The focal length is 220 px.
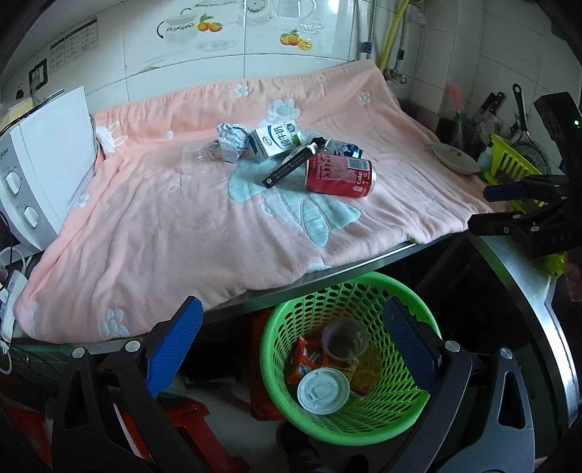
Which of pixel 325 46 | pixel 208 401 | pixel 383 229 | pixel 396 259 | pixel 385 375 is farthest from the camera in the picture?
pixel 208 401

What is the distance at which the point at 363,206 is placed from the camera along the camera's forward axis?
360 mm

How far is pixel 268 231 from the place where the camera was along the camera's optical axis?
0.988 ft

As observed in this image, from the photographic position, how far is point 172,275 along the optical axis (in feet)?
0.771

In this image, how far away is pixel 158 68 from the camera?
0.373m

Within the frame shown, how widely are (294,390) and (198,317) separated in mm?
335

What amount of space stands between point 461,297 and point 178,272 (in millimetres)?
691

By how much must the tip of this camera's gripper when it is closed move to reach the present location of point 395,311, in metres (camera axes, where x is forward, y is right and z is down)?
(-0.037, 0.049, 0.001)

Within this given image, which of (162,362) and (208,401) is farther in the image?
(208,401)

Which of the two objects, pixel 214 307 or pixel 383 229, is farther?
pixel 383 229

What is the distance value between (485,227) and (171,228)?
0.370 m

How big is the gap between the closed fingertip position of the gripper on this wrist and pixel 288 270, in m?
0.113

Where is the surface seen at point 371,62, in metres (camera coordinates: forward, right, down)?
(0.518, 0.247, -0.544)

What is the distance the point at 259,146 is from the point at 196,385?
92.0 cm

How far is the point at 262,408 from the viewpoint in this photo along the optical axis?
1.269 feet

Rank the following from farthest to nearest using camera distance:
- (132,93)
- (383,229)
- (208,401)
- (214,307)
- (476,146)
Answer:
(208,401) > (476,146) > (132,93) > (383,229) > (214,307)

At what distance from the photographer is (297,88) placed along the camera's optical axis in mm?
536

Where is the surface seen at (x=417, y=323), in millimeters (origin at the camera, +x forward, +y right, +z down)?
(80, 53, 38)

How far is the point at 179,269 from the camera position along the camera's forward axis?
0.243 metres

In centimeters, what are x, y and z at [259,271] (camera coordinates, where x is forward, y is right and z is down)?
(23.7, -3.6, 3.9)

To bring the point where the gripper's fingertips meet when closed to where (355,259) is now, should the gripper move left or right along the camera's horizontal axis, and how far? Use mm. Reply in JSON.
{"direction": "right", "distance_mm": 78}

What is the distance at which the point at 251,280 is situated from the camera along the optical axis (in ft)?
0.743

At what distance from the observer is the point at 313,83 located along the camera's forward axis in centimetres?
54.2

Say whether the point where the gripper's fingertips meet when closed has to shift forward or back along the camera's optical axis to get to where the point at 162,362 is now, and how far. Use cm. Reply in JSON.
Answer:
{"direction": "back", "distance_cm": 6.6}

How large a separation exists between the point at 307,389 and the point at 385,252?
0.277 metres

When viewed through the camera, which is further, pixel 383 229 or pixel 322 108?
pixel 322 108

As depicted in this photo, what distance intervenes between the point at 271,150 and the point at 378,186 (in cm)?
21.9
